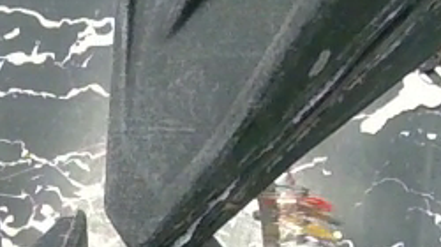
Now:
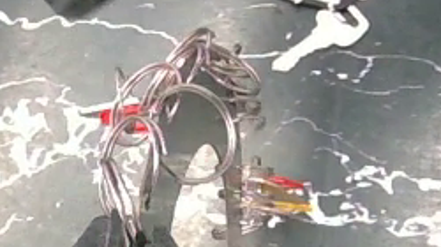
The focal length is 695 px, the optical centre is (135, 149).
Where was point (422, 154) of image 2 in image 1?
out of view
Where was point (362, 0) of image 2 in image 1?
out of view
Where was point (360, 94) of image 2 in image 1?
out of view
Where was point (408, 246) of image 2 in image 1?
out of view
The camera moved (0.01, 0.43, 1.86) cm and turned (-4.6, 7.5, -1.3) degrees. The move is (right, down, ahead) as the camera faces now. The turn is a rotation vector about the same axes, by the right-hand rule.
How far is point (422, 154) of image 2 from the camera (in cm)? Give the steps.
Match in image 1: out of view, so can't triangulate
Estimated depth: about 34.9 cm
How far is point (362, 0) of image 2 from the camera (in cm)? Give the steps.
Match in image 1: out of view, so can't triangulate
Estimated depth: about 37.0 cm
